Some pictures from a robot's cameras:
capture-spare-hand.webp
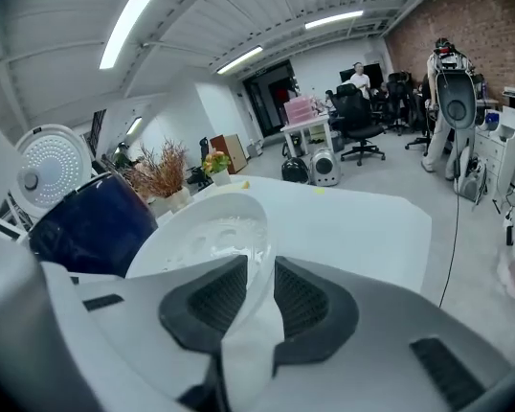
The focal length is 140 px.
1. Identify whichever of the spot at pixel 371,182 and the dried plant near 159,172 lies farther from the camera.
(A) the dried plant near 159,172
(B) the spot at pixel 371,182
(B)
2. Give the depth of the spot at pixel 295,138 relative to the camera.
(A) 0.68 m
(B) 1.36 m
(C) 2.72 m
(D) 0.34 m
(C)
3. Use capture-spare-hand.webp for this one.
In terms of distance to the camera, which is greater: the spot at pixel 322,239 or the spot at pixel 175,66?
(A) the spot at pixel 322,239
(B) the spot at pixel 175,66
(B)
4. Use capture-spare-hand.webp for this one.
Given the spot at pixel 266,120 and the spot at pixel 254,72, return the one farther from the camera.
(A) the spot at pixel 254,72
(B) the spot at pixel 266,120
(B)
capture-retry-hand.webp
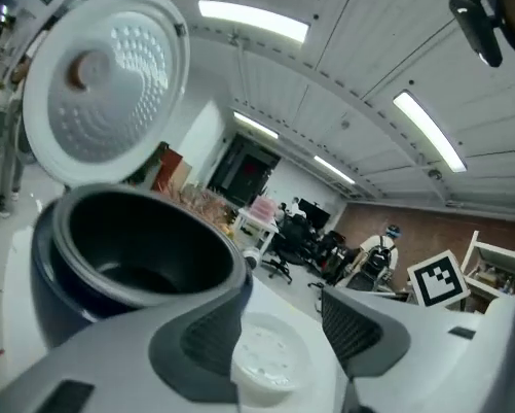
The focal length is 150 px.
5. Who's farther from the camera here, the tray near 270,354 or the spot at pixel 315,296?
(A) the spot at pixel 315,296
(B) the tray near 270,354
(A)
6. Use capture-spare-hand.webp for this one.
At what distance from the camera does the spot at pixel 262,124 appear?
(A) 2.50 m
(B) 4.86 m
(B)
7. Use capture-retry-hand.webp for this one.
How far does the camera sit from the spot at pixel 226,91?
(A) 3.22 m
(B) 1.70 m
(A)
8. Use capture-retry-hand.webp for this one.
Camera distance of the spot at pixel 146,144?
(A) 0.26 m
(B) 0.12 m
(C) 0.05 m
(A)
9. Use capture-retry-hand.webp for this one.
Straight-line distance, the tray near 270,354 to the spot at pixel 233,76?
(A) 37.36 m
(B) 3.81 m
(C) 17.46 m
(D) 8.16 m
(B)
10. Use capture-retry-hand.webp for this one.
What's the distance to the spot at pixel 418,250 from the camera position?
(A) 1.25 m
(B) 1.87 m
(B)
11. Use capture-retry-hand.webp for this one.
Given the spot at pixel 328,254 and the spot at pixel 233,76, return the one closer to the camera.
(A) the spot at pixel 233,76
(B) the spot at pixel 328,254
(A)
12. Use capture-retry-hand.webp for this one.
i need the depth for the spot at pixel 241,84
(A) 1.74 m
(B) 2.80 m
(B)
